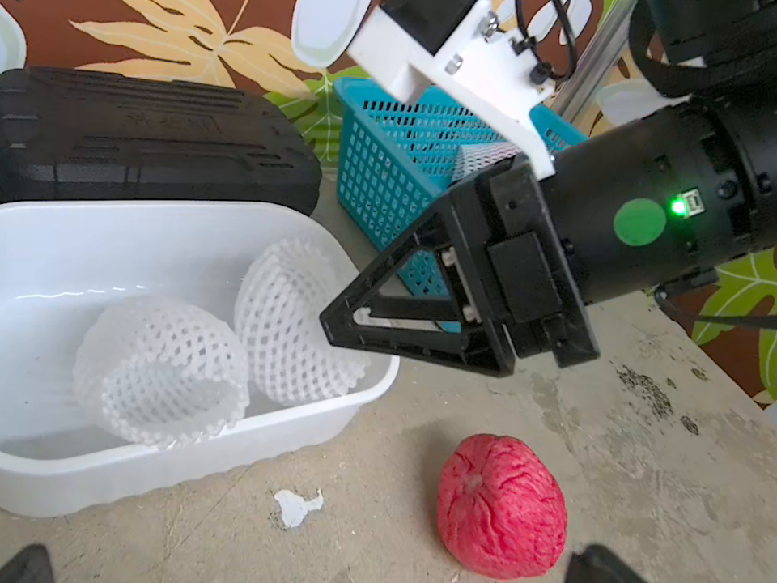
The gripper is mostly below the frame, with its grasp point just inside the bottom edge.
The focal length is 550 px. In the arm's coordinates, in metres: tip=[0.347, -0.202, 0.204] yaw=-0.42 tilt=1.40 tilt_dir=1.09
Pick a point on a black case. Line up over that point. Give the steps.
Black case: pixel (83, 132)
Going straight down, the gripper lands: below the picture
Offset right in the picture ≈ -0.129 m
Offset up in the picture ≈ 0.307 m
Picture right, in the arm's axes = (cos(yaw), sin(yaw)) = (cos(-0.42), sin(-0.42)) = (0.913, -0.408)
Picture up, in the arm's axes = (-sin(yaw), cos(yaw)) = (0.408, 0.913)
Move = offset right * picture right + offset up * picture up = -0.129 * (0.913, -0.408) + 0.307 * (0.408, 0.913) = (0.007, 0.333) m
Target = tip + move = (0.347, -0.202) + (0.007, 0.333) = (0.354, 0.131) m
Distance to move = sqrt(0.007^2 + 0.333^2) = 0.333 m
Lined up to begin with (within 0.02 m)? 0.333 >= 0.02, so no
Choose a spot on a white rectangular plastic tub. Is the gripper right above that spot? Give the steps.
White rectangular plastic tub: pixel (29, 267)
Going straight down, the gripper lands: below the picture
Offset right in the picture ≈ -0.128 m
Offset up in the picture ≈ 0.219 m
Picture right, in the arm's axes = (cos(yaw), sin(yaw)) = (cos(-0.42), sin(-0.42)) = (0.913, -0.408)
Picture up, in the arm's axes = (-sin(yaw), cos(yaw)) = (0.408, 0.913)
Move = offset right * picture right + offset up * picture up = -0.128 * (0.913, -0.408) + 0.219 * (0.408, 0.913) = (-0.028, 0.252) m
Target = tip + move = (0.347, -0.202) + (-0.028, 0.252) = (0.319, 0.050) m
Distance to move = sqrt((-0.028)^2 + 0.252^2) = 0.254 m
Lined up (within 0.02 m)? 0.254 >= 0.02, so no
